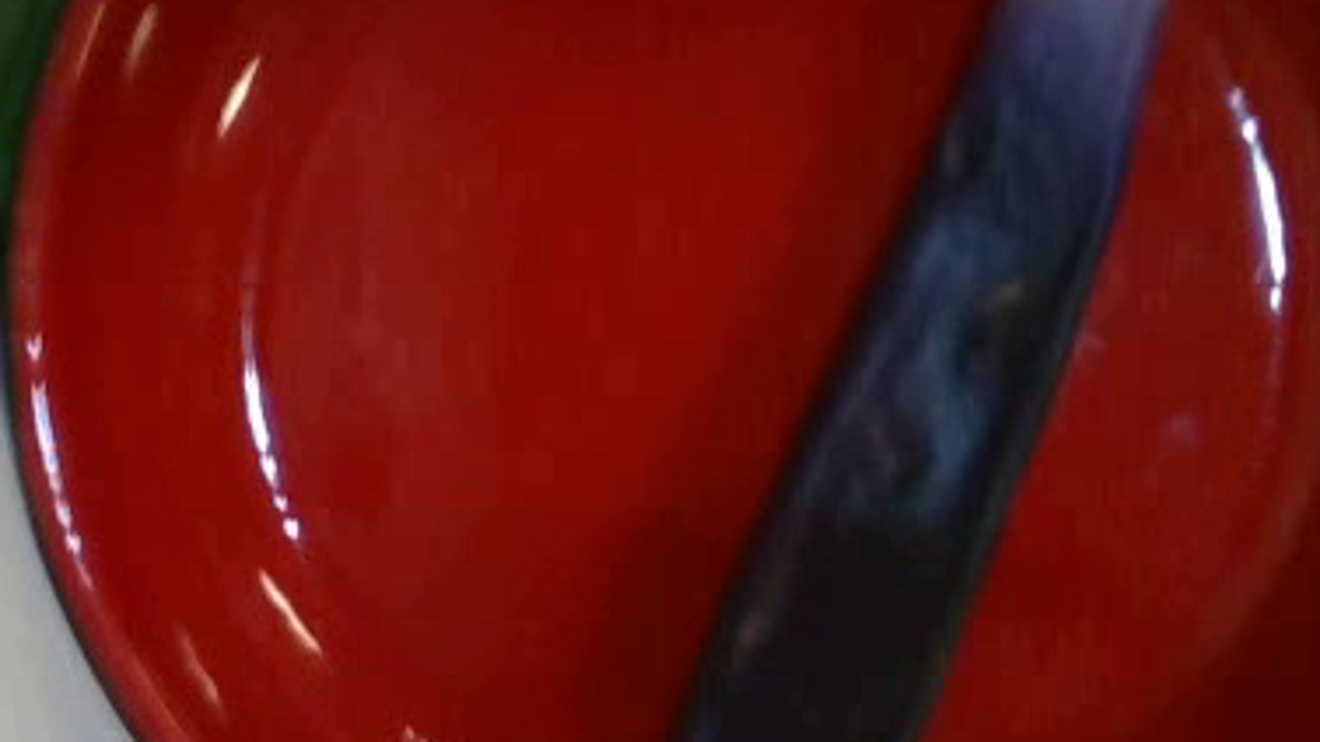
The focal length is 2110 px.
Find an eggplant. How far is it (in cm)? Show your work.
Position in the image: (807, 712)
Opposite edges: (861, 309), (1054, 385)
Size in the image = √((1054 - 861)² + (385 - 309)²) = 207 px
Real size ≈ 3.2 cm
Depth = focal length × real size / size in the image = 2110 × 3.2 / 207 = 32.6 cm
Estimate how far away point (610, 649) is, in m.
0.371
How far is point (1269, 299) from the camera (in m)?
0.356
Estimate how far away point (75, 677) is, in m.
0.390
